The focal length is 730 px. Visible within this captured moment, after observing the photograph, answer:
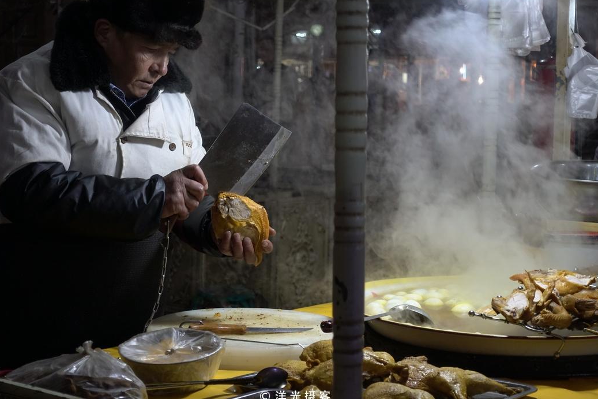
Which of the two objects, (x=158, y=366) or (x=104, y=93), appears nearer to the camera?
(x=158, y=366)

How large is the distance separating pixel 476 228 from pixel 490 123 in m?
0.77

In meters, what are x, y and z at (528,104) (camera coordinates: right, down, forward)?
(2.76, -1.14, 8.82)

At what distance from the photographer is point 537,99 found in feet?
29.0

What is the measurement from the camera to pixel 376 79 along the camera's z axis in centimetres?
982

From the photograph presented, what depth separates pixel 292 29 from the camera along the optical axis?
9.19 m

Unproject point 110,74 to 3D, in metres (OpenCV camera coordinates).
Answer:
(-0.57, -0.38, 2.22)

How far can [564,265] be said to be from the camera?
7.95ft

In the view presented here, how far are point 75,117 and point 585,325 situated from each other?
1.51 m

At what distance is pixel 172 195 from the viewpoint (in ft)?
6.56

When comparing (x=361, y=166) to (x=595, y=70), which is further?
(x=595, y=70)

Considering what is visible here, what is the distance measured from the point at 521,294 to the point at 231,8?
7856 millimetres

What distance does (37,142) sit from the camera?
2008mm

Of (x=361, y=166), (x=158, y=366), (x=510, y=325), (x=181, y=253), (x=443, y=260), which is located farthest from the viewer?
(x=181, y=253)

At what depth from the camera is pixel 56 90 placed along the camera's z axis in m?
2.10

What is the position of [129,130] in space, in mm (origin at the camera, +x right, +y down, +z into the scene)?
(-508, -206, 2194)

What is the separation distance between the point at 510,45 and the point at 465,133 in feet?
7.58

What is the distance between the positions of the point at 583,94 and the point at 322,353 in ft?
14.0

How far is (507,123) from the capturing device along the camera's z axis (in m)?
6.28

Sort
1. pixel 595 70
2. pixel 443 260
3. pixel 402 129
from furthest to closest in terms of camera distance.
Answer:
pixel 402 129 → pixel 595 70 → pixel 443 260

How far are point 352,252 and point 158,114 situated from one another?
1443mm

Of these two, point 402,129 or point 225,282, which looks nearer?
point 225,282

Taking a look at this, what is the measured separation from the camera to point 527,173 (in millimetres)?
4305
